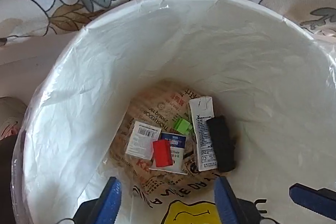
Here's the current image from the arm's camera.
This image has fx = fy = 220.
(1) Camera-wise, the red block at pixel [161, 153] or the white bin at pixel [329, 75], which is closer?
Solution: The white bin
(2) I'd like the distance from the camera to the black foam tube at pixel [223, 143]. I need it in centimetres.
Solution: About 34.3 centimetres
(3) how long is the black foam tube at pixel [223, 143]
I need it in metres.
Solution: About 0.090 metres
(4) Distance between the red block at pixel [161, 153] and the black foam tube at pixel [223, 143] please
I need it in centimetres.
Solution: About 9.8 centimetres
